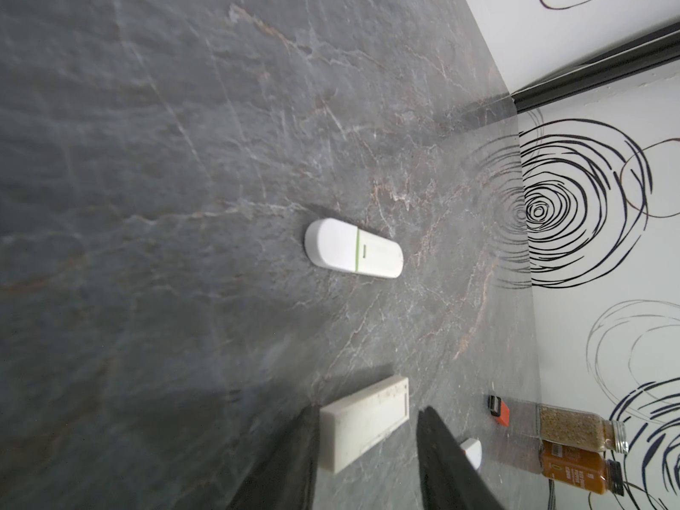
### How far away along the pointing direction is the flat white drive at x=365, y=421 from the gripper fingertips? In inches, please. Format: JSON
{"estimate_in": 0.3}

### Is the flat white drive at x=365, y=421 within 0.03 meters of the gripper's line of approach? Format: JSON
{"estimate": true}

